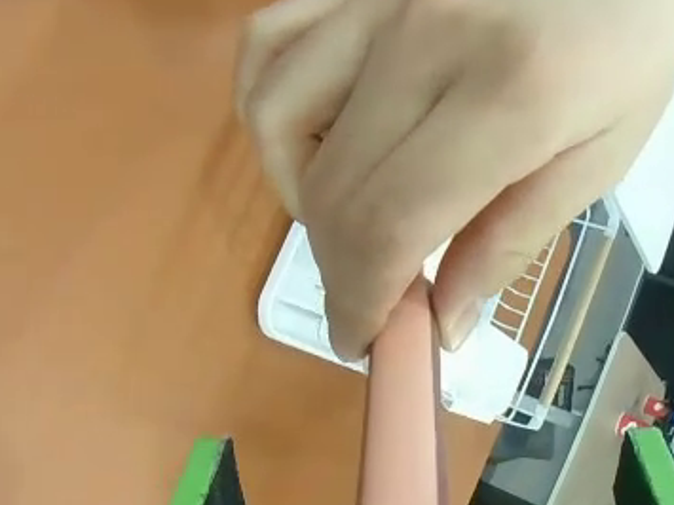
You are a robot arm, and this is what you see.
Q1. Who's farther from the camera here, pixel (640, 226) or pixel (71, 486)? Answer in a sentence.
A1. From the camera's viewpoint, the farther of pixel (640, 226) and pixel (71, 486) is pixel (640, 226).

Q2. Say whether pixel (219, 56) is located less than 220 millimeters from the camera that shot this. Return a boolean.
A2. false

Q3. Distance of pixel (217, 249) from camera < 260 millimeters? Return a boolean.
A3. false

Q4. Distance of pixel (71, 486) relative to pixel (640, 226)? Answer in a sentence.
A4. Between pixel (640, 226) and pixel (71, 486), the distance is 1176 millimeters.

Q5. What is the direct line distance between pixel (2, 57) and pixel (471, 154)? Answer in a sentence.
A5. Pixel (2, 57) and pixel (471, 154) are 298 millimeters apart.

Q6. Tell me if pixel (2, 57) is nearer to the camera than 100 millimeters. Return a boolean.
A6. false

